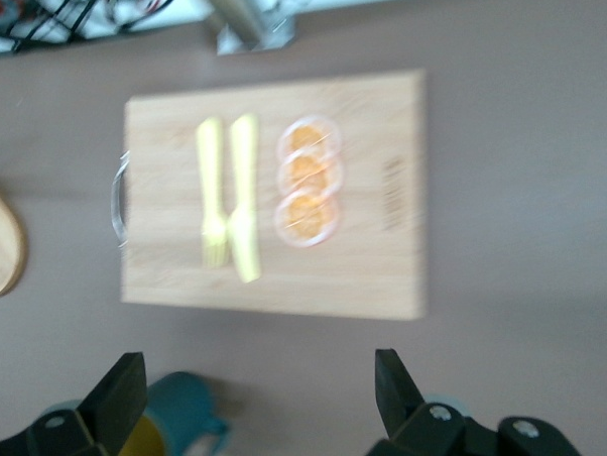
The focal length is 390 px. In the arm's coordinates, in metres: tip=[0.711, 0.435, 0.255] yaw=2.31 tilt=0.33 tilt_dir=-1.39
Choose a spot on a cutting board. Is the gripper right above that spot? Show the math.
Cutting board: pixel (366, 273)
Going straight down, the gripper lands at: (339, 287)
Offset right in the picture ≈ 0.026 m
Offset up in the picture ≈ 0.013 m
Picture right, in the arm's axes = (cos(yaw), sin(yaw)) = (cos(2.31), sin(2.31)) = (-0.674, 0.739)
Picture up, in the arm's axes = (-sin(yaw), cos(yaw)) = (-0.739, -0.674)
Move = offset right · picture right + offset up · picture up = 0.026 · (-0.674, 0.739) + 0.013 · (-0.739, -0.674) = (-0.027, 0.010) m
Target = tip + move = (0.711, 0.435) + (-0.027, 0.010) = (0.684, 0.445) m
Distance to move = √((-0.027)² + 0.010²) = 0.029 m
Lined up (within 0.02 m)? 0.029 ≥ 0.02, so no
